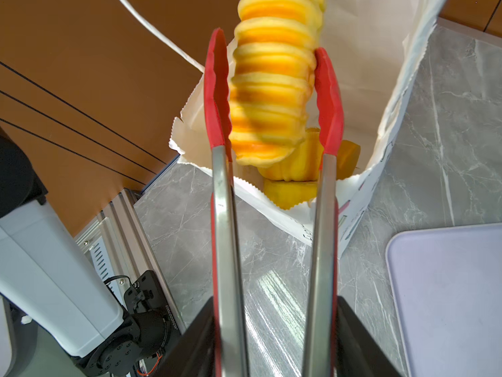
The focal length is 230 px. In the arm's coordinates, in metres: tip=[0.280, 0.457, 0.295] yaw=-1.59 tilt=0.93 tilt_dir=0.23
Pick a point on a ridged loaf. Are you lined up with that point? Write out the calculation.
Ridged loaf: pixel (272, 97)
Where the gripper would land if lowered straight down: (278, 308)
Error right in the picture ≈ 0.000 m
Error up in the picture ≈ 0.095 m
Picture right, in the arm's axes = (cos(yaw), sin(yaw)) = (cos(-1.59), sin(-1.59)) = (-0.019, -1.000)
Picture up, in the arm's axes = (-sin(yaw), cos(yaw)) = (1.000, -0.019)
Move = error right · picture right + error up · picture up = 0.000 · (-0.019, -1.000) + 0.095 · (1.000, -0.019) = (0.095, -0.002) m
New position = tip + move = (0.280, 0.457) + (0.095, -0.002) = (0.375, 0.455) m
Distance to move = √(0.095² + (-0.002)²) = 0.095 m
Lined up (within 0.02 m)? 0.095 ≥ 0.02, so no
